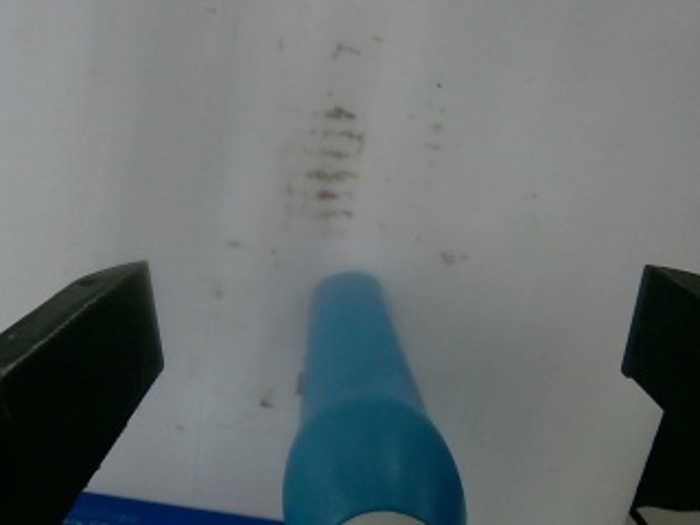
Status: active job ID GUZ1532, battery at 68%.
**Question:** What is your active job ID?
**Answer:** My active job ID is GUZ1532.

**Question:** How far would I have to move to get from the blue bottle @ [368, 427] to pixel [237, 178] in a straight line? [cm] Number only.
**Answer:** 18.0

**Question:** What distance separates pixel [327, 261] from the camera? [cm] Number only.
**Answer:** 28.0

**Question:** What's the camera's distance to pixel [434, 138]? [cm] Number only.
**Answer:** 26.7

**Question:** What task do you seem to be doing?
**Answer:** I seem to be lining up my open gripper to grasp a blue object.

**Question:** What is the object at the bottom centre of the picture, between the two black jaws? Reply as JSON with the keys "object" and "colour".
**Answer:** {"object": "smooth rounded object, possibly a bottle", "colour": "blue"}

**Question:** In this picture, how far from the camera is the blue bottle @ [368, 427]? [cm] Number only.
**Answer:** 13.0

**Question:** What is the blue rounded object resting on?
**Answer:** A white, brown-stained surface

